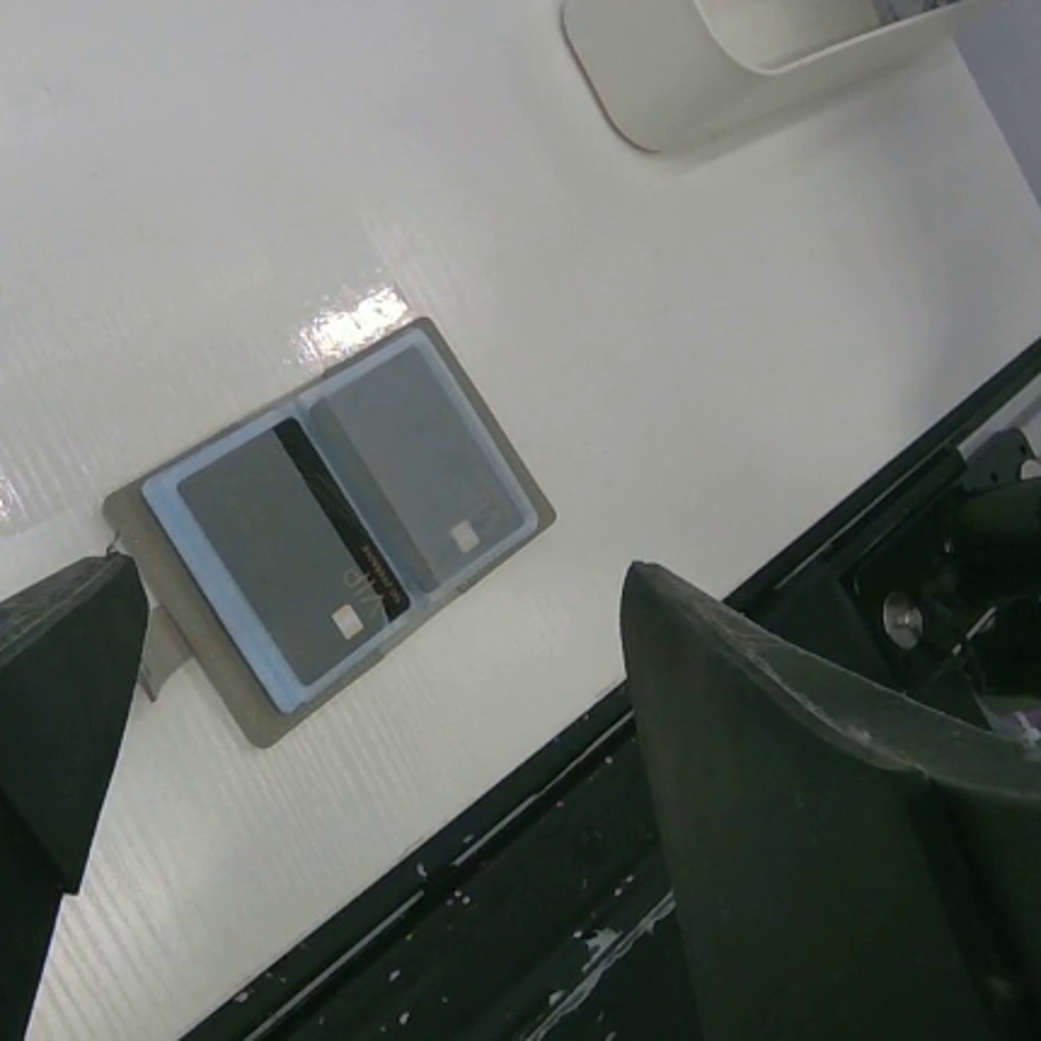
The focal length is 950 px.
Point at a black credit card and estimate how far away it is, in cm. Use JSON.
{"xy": [311, 570], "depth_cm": 34.3}
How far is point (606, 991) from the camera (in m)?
0.368
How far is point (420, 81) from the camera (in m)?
0.429
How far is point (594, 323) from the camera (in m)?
0.445
